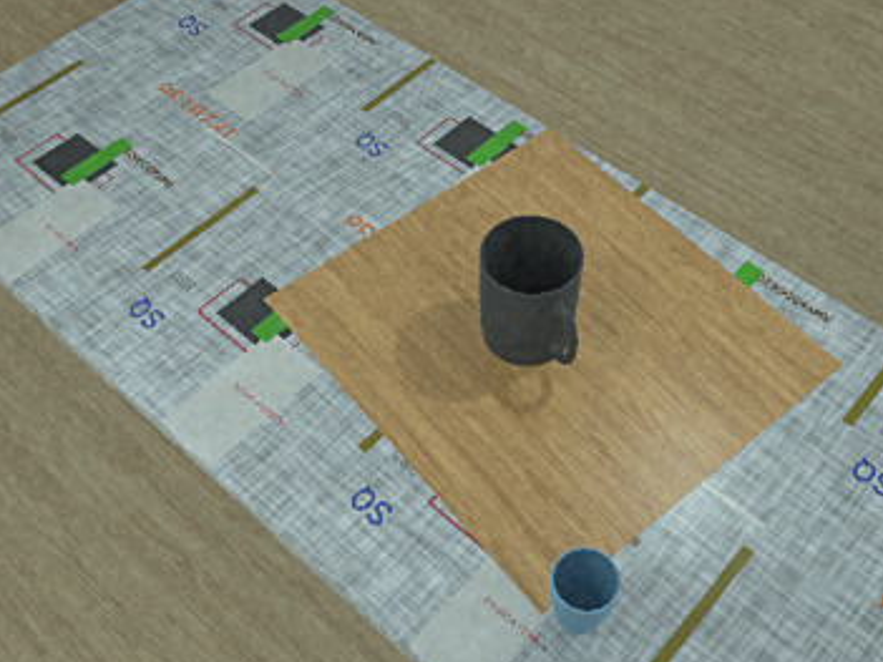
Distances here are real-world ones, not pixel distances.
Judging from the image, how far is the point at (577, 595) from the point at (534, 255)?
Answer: 33 centimetres.
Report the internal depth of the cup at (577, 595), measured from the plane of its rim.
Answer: 8 centimetres.
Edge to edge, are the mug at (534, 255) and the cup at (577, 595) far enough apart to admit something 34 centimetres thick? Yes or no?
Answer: No.
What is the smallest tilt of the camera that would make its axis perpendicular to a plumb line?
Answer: 54 deg.
